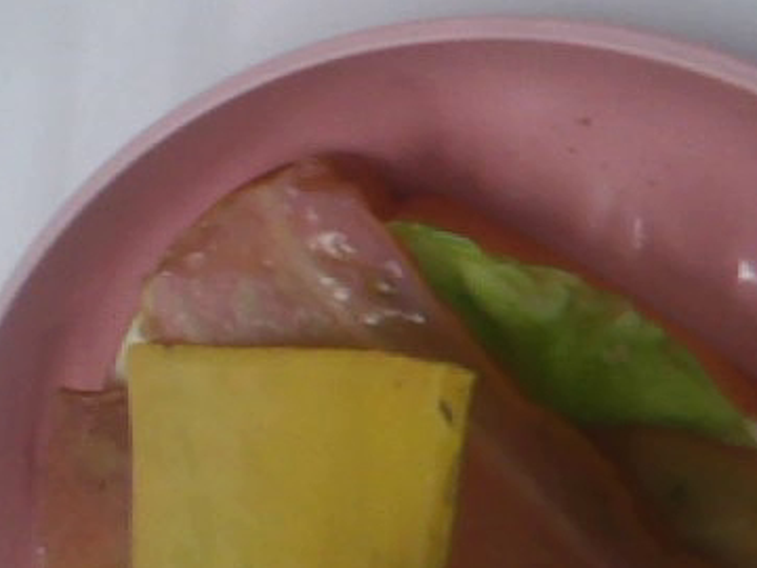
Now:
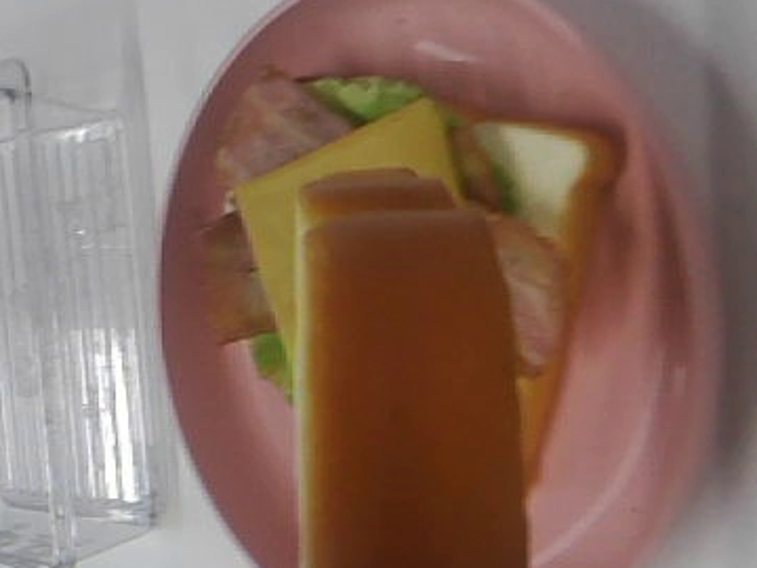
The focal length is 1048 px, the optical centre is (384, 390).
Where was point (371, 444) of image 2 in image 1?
moved
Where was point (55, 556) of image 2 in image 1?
out of view
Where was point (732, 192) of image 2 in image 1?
out of view
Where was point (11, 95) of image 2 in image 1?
out of view
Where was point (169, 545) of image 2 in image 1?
out of view
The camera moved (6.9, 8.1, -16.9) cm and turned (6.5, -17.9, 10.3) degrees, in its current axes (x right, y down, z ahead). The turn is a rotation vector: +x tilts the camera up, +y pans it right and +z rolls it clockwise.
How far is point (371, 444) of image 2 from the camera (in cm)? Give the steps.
In image 1: it moved, so can't triangulate
Depth ≈ 8.6 cm
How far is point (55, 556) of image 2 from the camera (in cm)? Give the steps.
In image 1: out of view, so can't triangulate
Depth ≈ 41.3 cm
